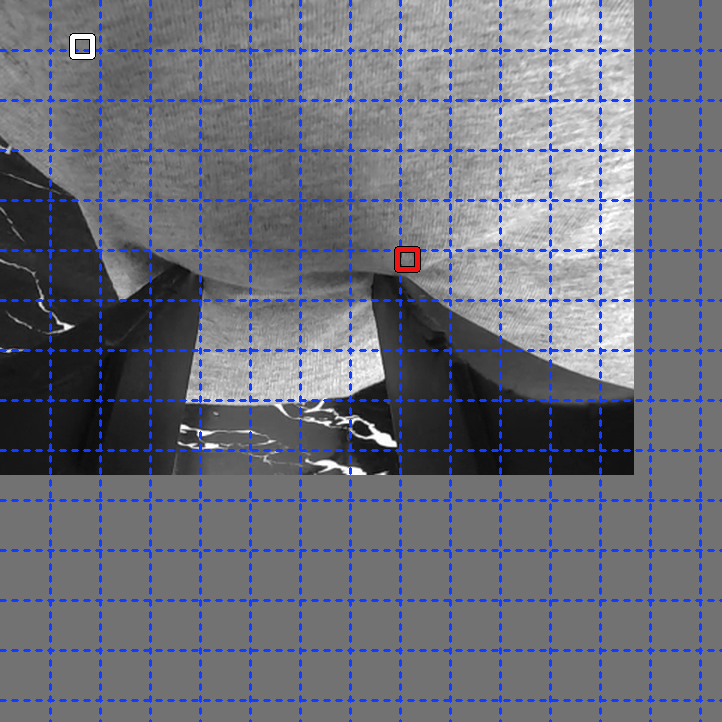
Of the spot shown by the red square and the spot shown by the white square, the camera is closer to the spot shown by the white square.
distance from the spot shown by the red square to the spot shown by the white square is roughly 8.2 cm
